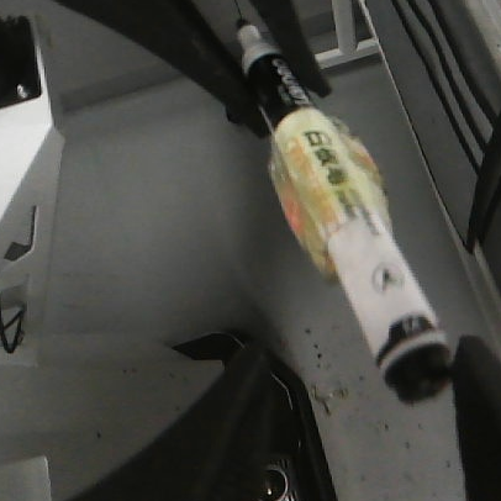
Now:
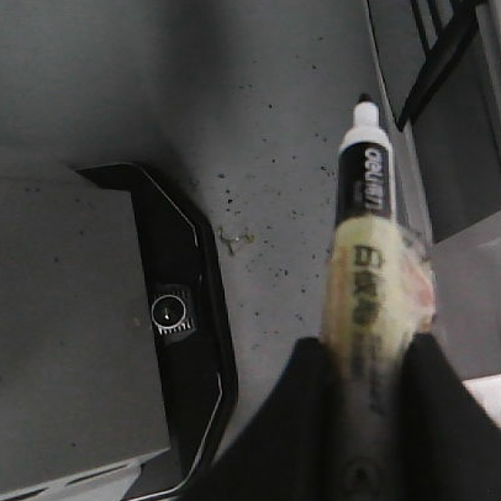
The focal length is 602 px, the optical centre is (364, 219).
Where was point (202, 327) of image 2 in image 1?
[308, 500]
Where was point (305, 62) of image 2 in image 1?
hidden
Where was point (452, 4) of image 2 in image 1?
[489, 120]
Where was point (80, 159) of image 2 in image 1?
[175, 335]
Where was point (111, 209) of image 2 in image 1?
[204, 379]
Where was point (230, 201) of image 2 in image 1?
[319, 356]
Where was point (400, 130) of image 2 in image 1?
[470, 252]
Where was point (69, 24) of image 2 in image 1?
[160, 214]
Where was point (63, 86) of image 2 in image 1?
[158, 271]
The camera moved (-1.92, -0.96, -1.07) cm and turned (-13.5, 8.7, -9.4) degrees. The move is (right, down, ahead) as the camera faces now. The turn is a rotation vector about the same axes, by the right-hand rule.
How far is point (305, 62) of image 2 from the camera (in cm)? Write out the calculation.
Same point in image 1: hidden, so can't triangulate
Estimated depth: about 114.7 cm
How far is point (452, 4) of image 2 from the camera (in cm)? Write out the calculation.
Same point in image 1: (489, 120)
Lens distortion: small
Without the rotation = (489, 120) rotated by (13.5, -8.7, 9.4) degrees = (428, -14)
Parallax in x = 428 - 452 = -24 px
Pixels from centre = 428 - 364 = 64 px
Depth = (focal length * move right - pixels from centre * move ahead) / parallax = (602 * (-1.92) - 64 * (-1.07)) / (-24) = (-1155.84 - (-68.48)) / (-24) = -1087.36 / (-24) = 45.3 cm
